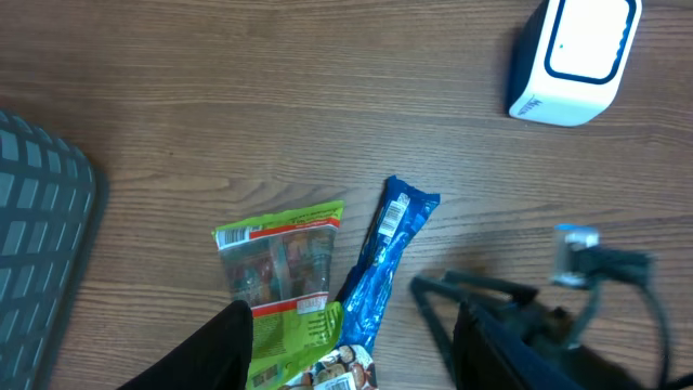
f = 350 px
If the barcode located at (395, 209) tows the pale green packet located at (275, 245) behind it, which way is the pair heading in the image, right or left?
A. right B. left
A

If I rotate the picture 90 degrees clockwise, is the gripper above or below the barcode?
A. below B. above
B

